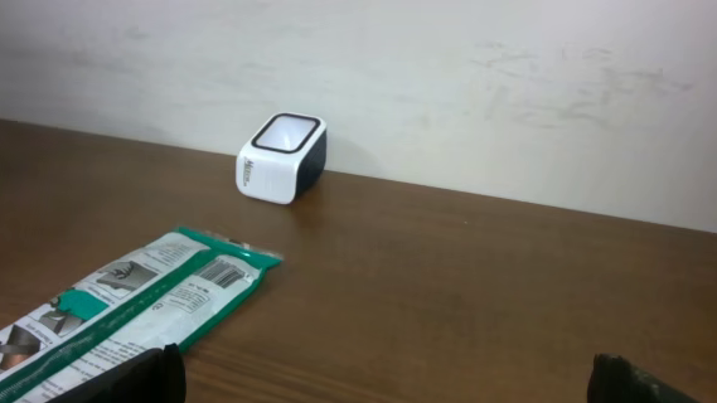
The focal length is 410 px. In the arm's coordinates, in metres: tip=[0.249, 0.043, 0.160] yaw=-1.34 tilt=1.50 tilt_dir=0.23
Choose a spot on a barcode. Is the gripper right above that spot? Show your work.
Barcode: at (222, 272)
Where the gripper would land: below the image
Error right in the image ≈ -0.135 m
Error up in the image ≈ 0.238 m
Image right, in the arm's axes = (cos(yaw), sin(yaw)) = (cos(-1.34), sin(-1.34)) = (0.229, -0.973)
Image up, in the arm's axes = (-sin(yaw), cos(yaw)) = (0.973, 0.229)
Move = error right × image right + error up × image up = -0.135 × (0.229, -0.973) + 0.238 × (0.973, 0.229) = (0.201, 0.186) m
Goal = tip + move = (0.249, 0.043) + (0.201, 0.186) = (0.450, 0.229) m
Distance to move = √(0.201² + 0.186²) = 0.274 m
Lined up (within 0.02 m)? 0.274 ≥ 0.02, so no
